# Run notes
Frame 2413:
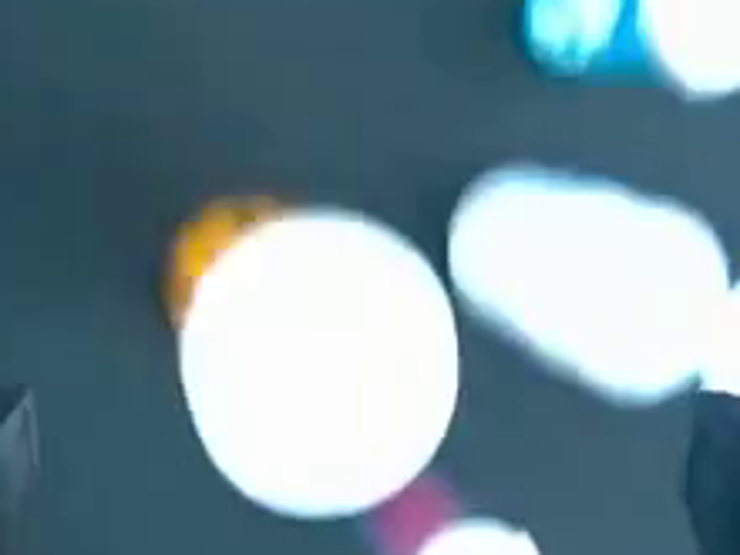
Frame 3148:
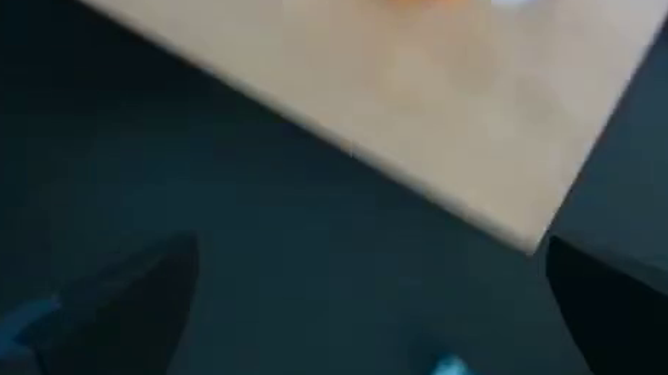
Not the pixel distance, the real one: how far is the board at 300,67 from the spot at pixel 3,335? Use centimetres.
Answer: 16.8 cm
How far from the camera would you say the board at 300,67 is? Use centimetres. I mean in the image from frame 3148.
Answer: 20.9 cm
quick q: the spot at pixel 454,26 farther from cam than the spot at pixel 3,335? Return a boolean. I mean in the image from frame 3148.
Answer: true
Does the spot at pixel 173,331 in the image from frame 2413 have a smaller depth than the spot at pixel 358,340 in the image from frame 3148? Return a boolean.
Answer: true
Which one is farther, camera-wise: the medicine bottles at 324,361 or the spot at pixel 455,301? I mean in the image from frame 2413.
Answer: the spot at pixel 455,301
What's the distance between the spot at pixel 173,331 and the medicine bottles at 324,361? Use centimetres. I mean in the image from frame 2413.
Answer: 7.9 cm
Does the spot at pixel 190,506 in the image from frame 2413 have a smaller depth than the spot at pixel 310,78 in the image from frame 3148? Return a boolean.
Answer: false
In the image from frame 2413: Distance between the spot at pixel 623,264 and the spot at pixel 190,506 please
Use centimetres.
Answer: 12.9 cm
